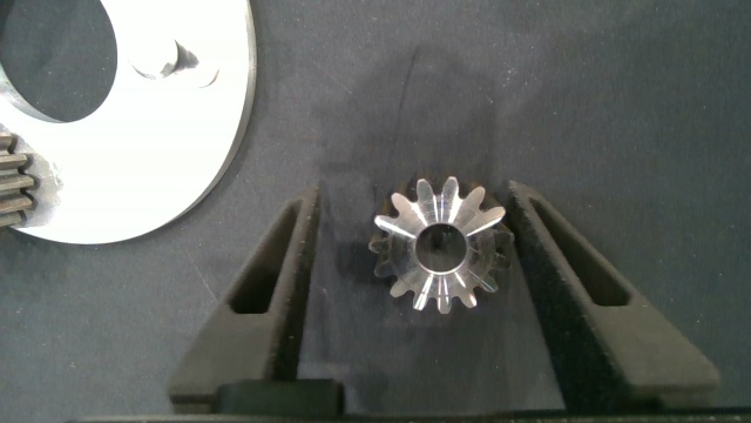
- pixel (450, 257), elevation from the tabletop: 0.025 meters
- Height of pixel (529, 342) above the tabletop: 0.000 meters
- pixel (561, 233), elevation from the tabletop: 0.033 meters
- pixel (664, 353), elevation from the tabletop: 0.069 meters
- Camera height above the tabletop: 0.131 meters
